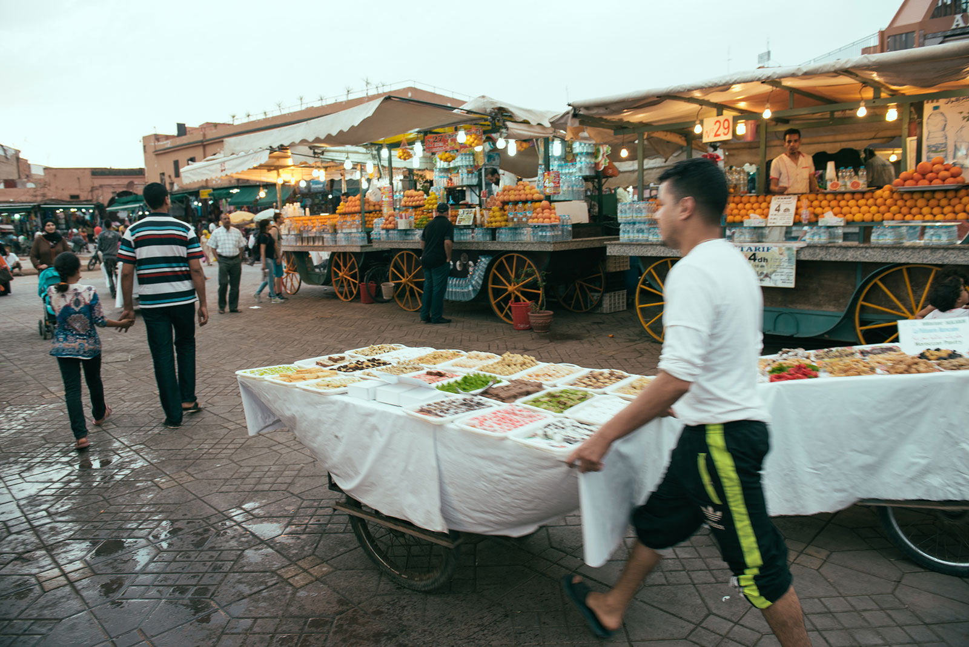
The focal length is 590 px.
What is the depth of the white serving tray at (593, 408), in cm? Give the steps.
Endpoints: (564, 413), (629, 402)
Real size ≈ 29.6 cm
Size in pixels = sqrt((629 - 564)^2 + (413 - 402)^2) = 66 px
Distance = focal length * real size / size in pixels = 590 * 29.6 / 66 = 264.6 cm
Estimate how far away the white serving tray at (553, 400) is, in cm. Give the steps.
Endpoints: (524, 401), (592, 396)
Real size ≈ 33.3 cm
Size in pixels = sqrt((592 - 524)^2 + (401 - 396)^2) = 68 px
Distance = focal length * real size / size in pixels = 590 * 33.3 / 68 = 288.9 cm
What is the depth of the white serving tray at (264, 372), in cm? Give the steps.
Endpoints: (238, 374), (300, 367)
Real size ≈ 36.3 cm
Size in pixels = sqrt((300 - 238)^2 + (374 - 367)^2) = 62 px
Distance = focal length * real size / size in pixels = 590 * 36.3 / 62 = 345.4 cm
